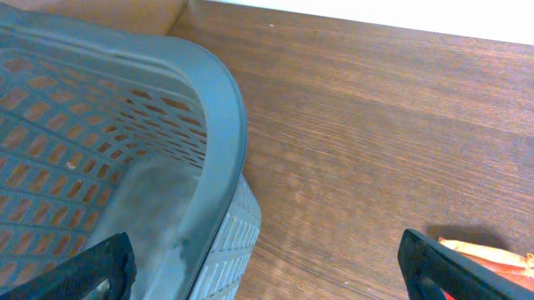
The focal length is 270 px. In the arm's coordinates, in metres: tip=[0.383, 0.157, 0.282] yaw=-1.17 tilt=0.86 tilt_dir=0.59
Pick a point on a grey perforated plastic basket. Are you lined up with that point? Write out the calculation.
Grey perforated plastic basket: pixel (118, 97)
Where the gripper would land if it went straight down: (313, 256)
Error right in the image ~ -0.153 m
Error up in the image ~ 0.130 m
Image right, in the arm's axes = (cos(yaw), sin(yaw)) = (cos(-1.17), sin(-1.17)) = (0.390, -0.921)
Image up, in the arm's axes = (-sin(yaw), cos(yaw)) = (0.921, 0.390)
Move = error right * image right + error up * image up = -0.153 * (0.390, -0.921) + 0.130 * (0.921, 0.390) = (0.060, 0.192) m
Target = tip + move = (0.383, 0.157) + (0.060, 0.192) = (0.443, 0.349) m
Distance to move = sqrt(0.060**2 + 0.192**2) = 0.201 m
Lined up (within 0.02 m)? 0.201 >= 0.02, so no
